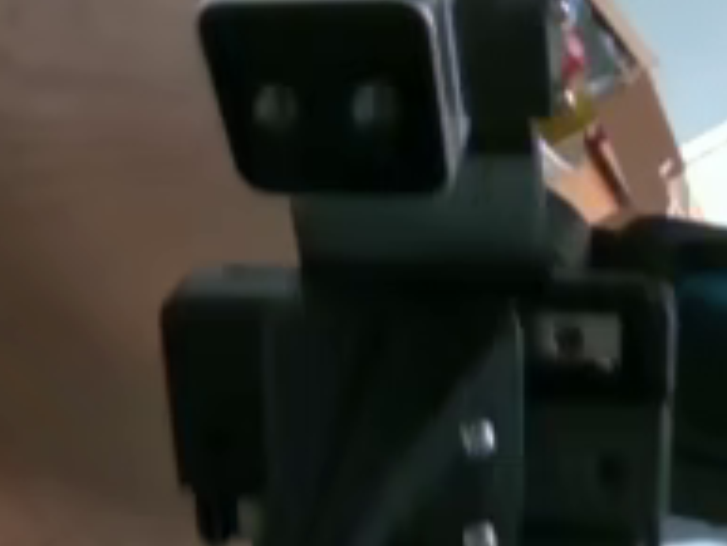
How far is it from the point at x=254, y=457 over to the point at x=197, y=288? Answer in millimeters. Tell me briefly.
Measured in 3D, the distance from the point at x=254, y=457 to the point at x=197, y=288 is 38 millimeters.

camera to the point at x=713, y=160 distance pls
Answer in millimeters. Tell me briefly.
The point at x=713, y=160 is at a depth of 2990 millimeters.

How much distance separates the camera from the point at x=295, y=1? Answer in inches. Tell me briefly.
The point at x=295, y=1 appears at a camera distance of 8.3 inches.

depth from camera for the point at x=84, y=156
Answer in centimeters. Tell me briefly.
Measured from the camera, the point at x=84, y=156 is 64.2 centimeters away.

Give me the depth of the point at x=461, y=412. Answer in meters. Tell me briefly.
Relative to the camera, the point at x=461, y=412 sits at a depth of 0.209 meters.

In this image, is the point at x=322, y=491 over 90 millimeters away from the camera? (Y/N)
Y.

